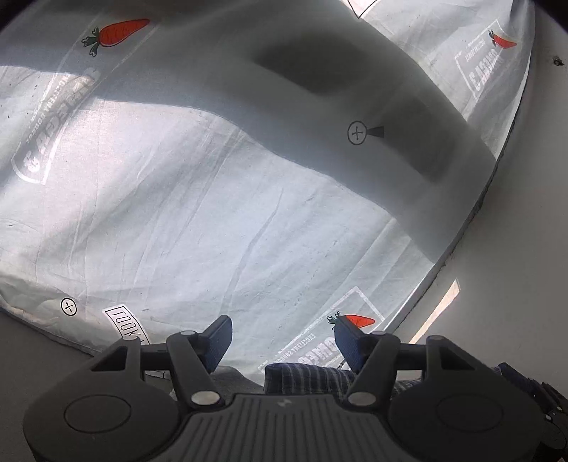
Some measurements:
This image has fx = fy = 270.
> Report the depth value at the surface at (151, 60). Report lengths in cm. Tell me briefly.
Close to 18 centimetres.
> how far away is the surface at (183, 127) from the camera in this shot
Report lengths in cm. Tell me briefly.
Estimated at 22 centimetres.
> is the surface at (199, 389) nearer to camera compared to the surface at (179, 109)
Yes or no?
Yes.
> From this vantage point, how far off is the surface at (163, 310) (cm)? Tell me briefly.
35 centimetres or so.
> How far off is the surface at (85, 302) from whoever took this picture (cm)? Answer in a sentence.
It's roughly 31 centimetres from the lens.
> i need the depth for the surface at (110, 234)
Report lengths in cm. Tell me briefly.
Somewhere near 27 centimetres.
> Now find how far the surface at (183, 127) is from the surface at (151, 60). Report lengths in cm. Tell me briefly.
Somewhere around 8 centimetres.
